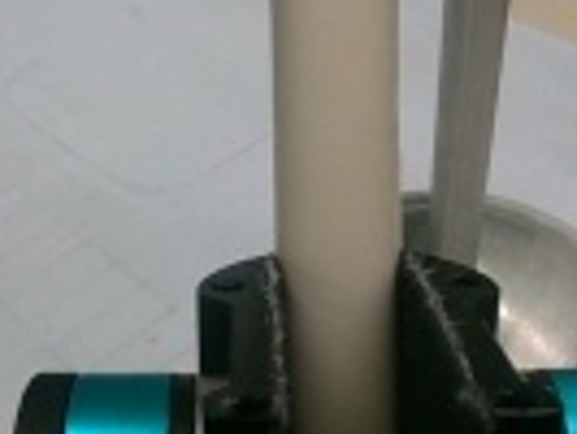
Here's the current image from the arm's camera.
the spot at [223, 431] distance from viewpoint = 2.9 inches.
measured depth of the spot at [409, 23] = 20.7 inches.
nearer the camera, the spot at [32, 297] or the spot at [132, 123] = The spot at [32, 297].
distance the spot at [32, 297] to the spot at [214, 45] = 7.7 inches.
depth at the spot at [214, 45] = 20.6 inches.
